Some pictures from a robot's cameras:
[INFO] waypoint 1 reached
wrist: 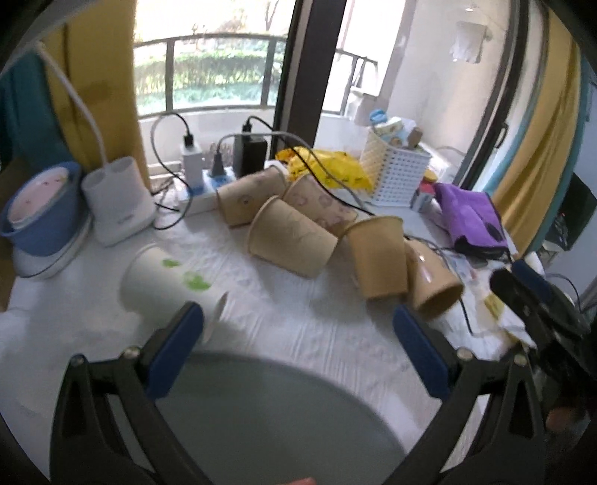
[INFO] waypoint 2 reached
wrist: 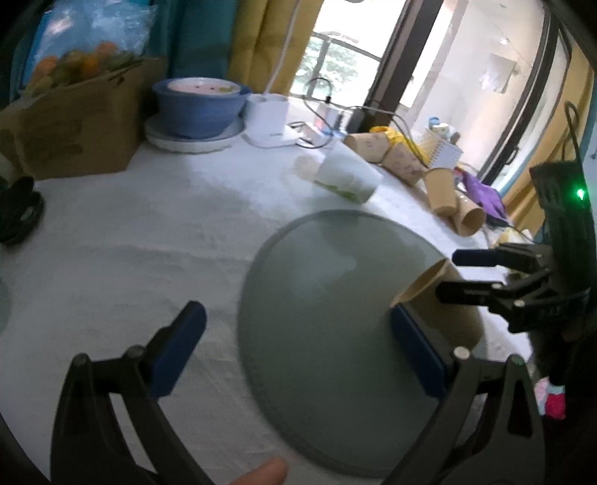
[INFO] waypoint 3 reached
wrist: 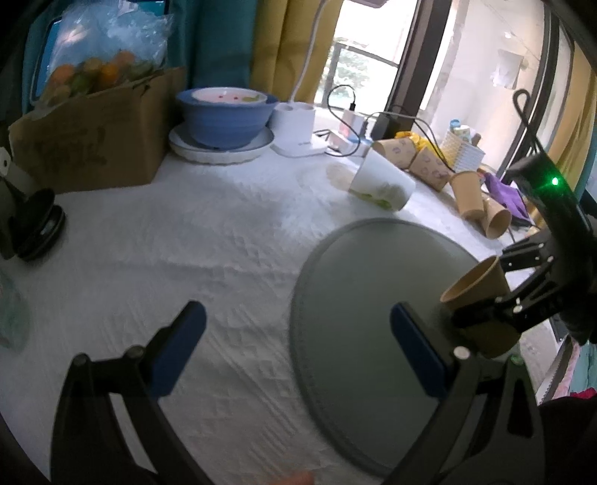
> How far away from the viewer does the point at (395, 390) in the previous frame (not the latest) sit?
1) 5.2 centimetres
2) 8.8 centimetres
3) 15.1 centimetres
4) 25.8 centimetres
3)
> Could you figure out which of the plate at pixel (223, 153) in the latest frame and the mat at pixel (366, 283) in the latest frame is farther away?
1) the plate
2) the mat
1)
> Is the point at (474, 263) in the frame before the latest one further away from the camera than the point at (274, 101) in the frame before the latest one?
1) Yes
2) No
2)
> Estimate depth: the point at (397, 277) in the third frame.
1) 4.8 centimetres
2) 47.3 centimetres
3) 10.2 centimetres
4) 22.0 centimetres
4)
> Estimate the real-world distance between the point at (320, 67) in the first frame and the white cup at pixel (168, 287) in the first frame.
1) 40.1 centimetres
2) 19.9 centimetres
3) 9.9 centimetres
1)
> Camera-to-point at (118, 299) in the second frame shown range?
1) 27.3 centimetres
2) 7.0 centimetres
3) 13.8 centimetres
3)
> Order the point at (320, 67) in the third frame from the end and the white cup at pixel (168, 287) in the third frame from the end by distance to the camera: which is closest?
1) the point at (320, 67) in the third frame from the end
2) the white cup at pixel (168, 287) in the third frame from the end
2)
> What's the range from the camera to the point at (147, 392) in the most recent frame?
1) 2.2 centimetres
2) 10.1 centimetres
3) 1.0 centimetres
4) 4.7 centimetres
4)
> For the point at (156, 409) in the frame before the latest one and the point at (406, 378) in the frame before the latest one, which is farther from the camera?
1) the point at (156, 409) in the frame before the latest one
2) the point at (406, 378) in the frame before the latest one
2)
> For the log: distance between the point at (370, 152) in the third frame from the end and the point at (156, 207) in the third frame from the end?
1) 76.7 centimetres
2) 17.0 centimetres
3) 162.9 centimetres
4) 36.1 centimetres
4)
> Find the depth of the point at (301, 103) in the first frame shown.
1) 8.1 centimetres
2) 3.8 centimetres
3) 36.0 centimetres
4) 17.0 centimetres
3)
